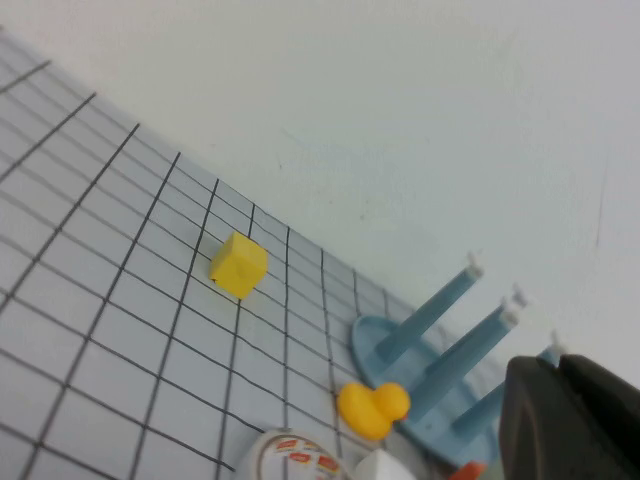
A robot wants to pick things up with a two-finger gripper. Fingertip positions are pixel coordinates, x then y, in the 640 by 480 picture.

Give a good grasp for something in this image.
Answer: [[339, 371], [401, 443]]

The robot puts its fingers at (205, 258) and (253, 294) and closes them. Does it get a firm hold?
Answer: Yes

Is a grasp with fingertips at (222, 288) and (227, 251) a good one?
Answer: Yes

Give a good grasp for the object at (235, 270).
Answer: [[203, 255], [257, 290]]

